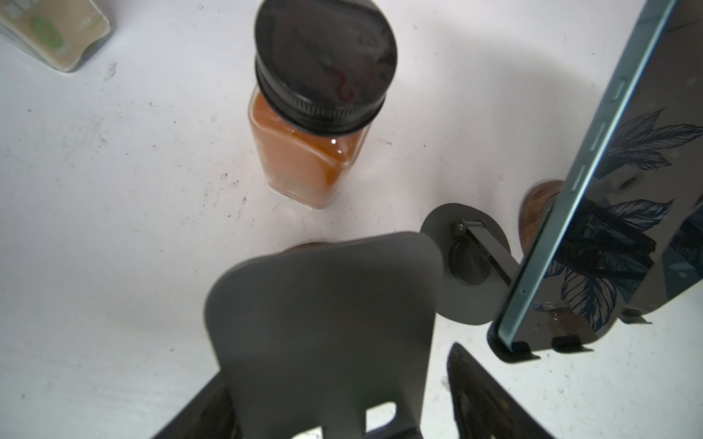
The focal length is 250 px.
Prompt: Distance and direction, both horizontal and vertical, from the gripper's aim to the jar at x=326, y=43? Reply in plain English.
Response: To point right at the jar at x=326, y=43, I need to shift 0.6 cm left and 9.7 cm up.

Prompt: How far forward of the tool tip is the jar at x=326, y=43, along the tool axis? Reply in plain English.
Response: The approach-axis offset between the TCP and the jar at x=326, y=43 is 2.2 cm.

